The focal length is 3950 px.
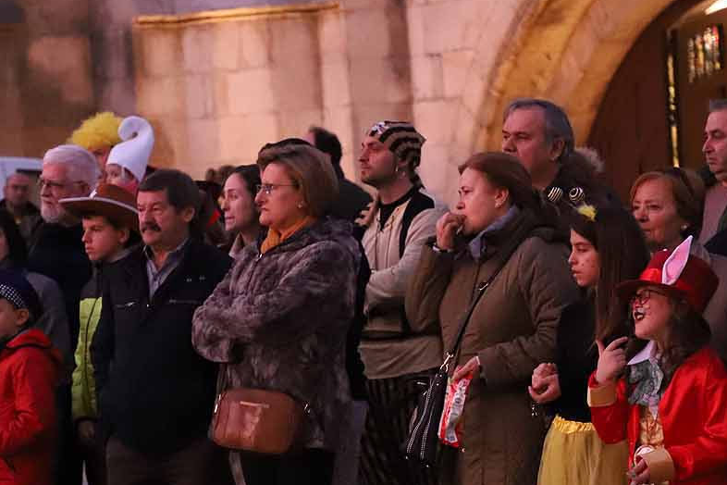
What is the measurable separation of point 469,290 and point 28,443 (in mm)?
2148

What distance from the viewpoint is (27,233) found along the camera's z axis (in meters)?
20.2

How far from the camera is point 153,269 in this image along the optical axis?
527 inches

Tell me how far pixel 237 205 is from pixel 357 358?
800 mm

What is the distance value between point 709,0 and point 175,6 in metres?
5.10

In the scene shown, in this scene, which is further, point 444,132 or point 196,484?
point 444,132

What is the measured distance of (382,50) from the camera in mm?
30240

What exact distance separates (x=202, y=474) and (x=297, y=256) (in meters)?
0.99

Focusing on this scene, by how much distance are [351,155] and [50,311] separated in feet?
52.6

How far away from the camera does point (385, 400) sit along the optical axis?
13843mm

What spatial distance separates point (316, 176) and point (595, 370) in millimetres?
1594

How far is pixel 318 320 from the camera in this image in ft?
40.9

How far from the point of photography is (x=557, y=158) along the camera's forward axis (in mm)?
13186

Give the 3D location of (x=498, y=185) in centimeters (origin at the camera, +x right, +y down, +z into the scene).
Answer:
(41, -17, 1216)

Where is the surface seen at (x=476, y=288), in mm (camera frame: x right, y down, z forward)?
(350, 141, 12200)

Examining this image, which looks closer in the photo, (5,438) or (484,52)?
(5,438)

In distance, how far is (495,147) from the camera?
28759mm

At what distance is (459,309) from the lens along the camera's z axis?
12.3 m

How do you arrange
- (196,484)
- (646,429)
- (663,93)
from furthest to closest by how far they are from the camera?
(663,93) → (196,484) → (646,429)

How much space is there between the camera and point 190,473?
1309 cm

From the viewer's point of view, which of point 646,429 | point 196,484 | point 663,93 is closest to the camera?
point 646,429

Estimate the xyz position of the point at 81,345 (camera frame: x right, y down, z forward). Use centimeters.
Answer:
(-103, 38, 1446)

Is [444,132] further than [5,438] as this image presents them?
Yes
